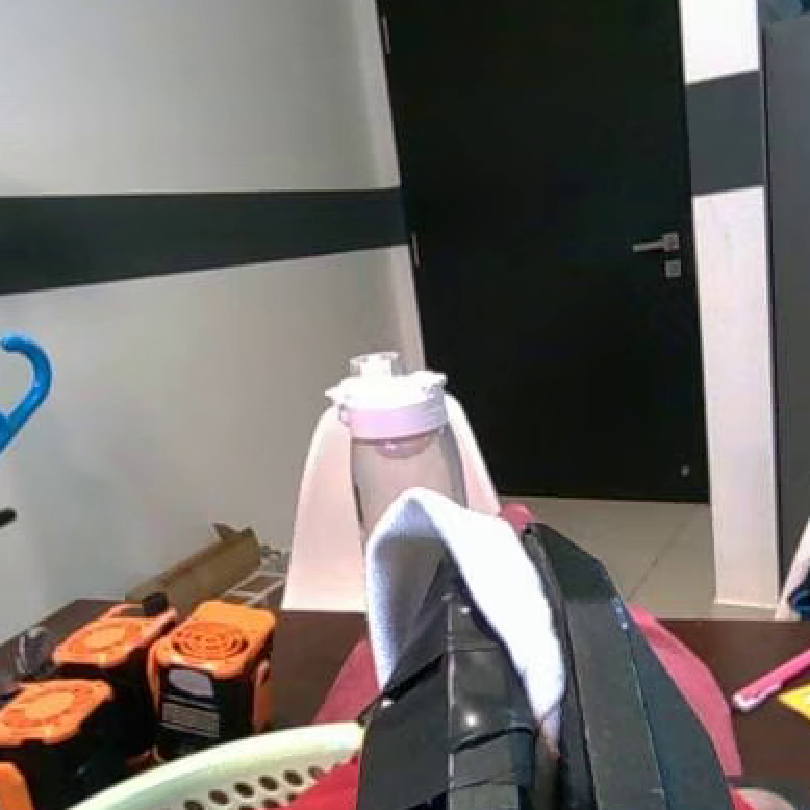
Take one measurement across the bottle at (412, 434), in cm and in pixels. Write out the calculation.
Physical size ≈ 6.3 cm
Edge pixels: (352, 449), (449, 426)
Apparent size = √((449 - 352)² + (449 - 426)²) = 100 px
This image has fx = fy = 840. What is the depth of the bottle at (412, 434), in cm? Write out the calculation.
Distance from the camera = focal length · physical size / apparent size = 840 · 6.3 / 100 = 52.9 cm
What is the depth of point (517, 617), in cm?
8.2
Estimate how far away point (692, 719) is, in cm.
7.3
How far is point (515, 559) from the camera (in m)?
0.09
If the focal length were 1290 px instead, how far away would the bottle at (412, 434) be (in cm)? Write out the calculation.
Distance from the camera = focal length · physical size / apparent size = 1290 · 6.3 / 100 = 81.3 cm
